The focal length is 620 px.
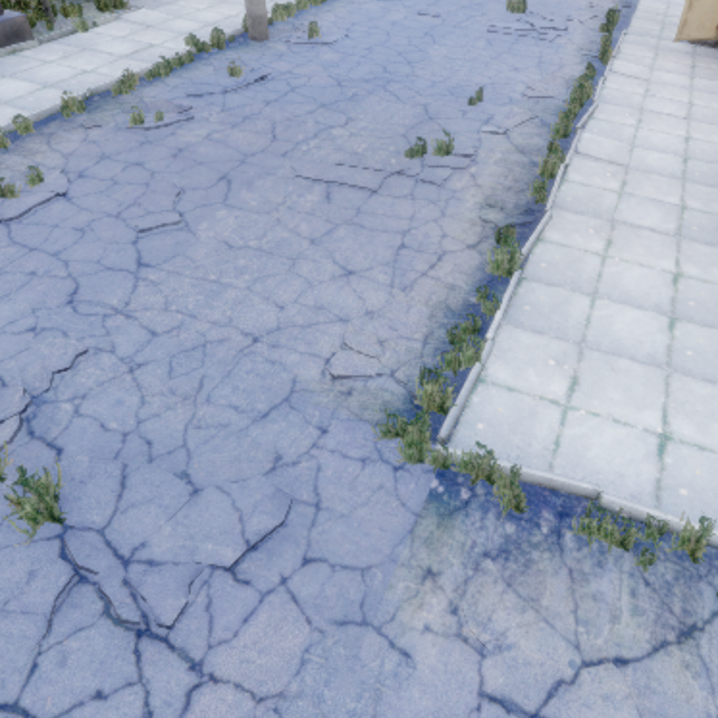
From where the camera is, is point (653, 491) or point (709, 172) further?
point (709, 172)

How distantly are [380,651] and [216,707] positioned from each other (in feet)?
3.70

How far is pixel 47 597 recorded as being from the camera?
17.4 feet

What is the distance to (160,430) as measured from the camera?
6408mm

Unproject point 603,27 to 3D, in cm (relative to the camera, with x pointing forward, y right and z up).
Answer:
(1592, 710, 964)

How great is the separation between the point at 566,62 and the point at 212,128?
898 cm

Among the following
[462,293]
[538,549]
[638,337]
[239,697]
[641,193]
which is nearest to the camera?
[239,697]

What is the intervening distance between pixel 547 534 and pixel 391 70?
11.5 m

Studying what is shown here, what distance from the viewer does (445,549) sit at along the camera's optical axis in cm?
540

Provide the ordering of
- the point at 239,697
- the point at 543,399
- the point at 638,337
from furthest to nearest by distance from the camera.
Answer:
the point at 638,337 → the point at 543,399 → the point at 239,697

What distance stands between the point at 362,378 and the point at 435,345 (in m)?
0.94

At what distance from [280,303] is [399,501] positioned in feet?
10.0

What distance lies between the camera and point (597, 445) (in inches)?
238

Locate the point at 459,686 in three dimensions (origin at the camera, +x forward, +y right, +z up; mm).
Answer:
(4699, 756, -2276)

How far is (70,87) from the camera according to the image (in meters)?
12.4

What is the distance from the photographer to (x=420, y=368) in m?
6.43

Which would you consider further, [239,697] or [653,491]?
[653,491]

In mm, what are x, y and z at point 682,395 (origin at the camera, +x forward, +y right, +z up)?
(6435, 3564, -403)

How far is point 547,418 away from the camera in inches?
248

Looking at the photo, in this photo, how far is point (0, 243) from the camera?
864cm

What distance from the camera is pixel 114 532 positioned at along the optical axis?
5686 millimetres

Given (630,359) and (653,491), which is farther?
(630,359)

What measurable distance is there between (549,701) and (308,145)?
353 inches
